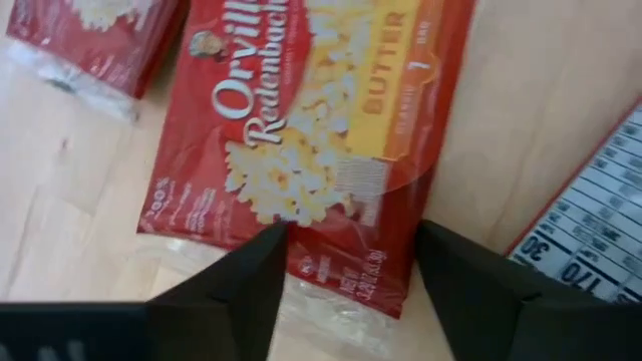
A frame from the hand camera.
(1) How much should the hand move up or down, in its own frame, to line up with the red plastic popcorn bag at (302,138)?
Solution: up 33 millimeters
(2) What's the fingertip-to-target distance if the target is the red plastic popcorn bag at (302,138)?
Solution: 38 millimeters
